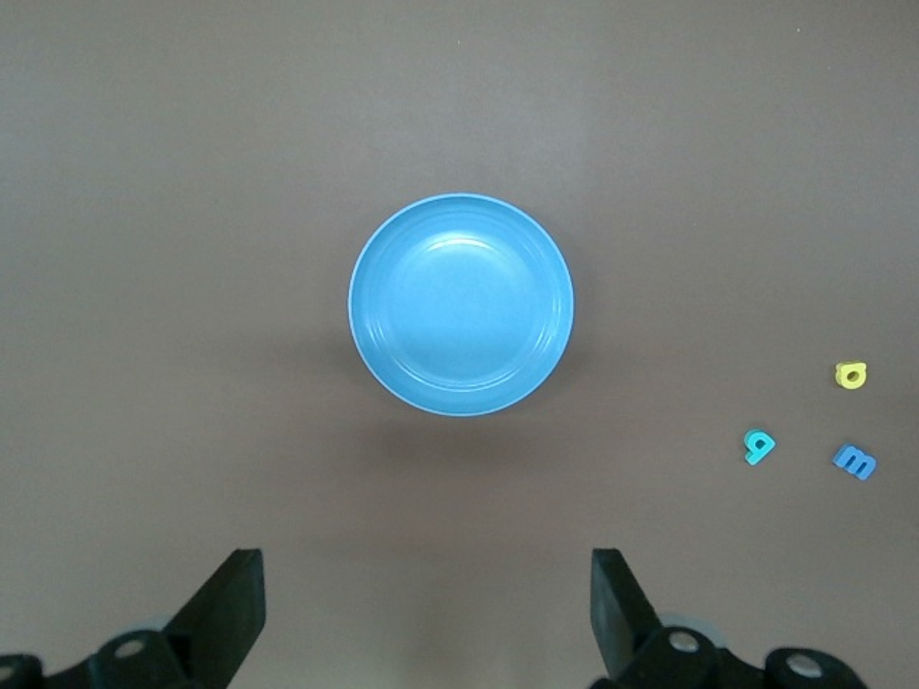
| fingertips to the blue plate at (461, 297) along approach axis | 353 mm |
| lateral move to align with the blue plate | right: 8 mm |
| the blue plate height off gripper centerline, wrist view | up: 80 mm |
